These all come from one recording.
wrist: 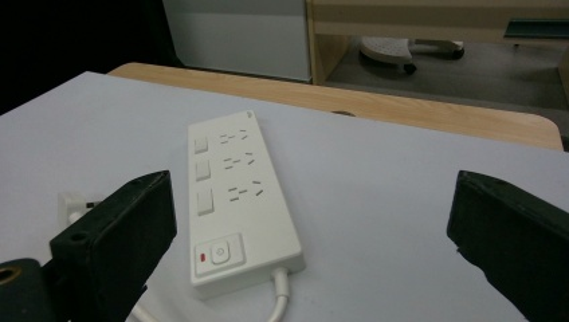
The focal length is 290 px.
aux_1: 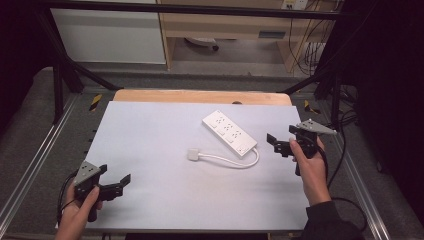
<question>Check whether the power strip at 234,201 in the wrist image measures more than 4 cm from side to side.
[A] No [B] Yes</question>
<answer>B</answer>
